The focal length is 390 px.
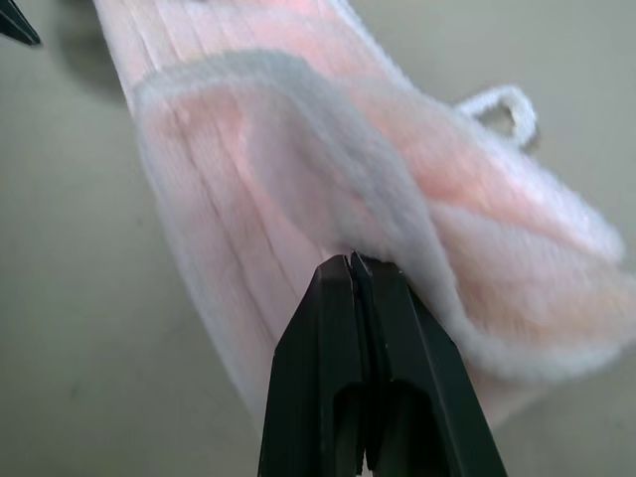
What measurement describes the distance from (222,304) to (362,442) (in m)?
0.05

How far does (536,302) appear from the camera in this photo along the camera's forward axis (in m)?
0.08

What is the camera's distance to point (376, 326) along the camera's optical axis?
6.5cm

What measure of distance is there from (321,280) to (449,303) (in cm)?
2.4

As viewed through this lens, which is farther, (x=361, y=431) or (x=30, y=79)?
(x=30, y=79)

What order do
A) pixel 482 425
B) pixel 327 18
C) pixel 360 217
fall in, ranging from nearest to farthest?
pixel 482 425 → pixel 360 217 → pixel 327 18

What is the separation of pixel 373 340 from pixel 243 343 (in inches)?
1.74

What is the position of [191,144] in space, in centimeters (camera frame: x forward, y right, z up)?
(11.8, -3.7, 2.8)

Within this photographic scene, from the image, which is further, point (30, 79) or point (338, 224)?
point (30, 79)

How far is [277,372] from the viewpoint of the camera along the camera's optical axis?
62 millimetres

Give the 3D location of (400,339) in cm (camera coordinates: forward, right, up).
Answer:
(6.2, 1.4, -1.6)

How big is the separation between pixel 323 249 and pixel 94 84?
0.14m

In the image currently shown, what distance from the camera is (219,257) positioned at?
106 mm

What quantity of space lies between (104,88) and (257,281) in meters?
0.13

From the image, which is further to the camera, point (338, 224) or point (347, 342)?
point (338, 224)

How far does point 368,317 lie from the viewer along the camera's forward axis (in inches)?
2.67

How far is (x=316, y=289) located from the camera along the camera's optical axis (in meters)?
0.07

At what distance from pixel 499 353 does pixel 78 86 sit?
0.644ft

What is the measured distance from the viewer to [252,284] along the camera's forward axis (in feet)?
0.33

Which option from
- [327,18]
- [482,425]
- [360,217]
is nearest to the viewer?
[482,425]

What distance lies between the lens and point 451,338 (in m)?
0.07

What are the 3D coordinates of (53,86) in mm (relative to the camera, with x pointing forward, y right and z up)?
(177, -119, 69)

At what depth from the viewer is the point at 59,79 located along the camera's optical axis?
0.18 meters
